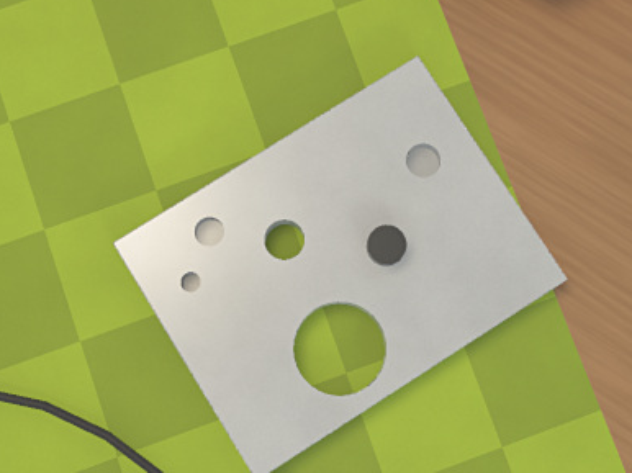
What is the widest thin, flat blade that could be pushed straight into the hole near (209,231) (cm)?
1 cm.
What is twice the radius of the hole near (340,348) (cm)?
4 cm.
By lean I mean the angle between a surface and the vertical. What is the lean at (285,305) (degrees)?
90 degrees.
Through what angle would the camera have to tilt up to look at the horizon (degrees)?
82 degrees.
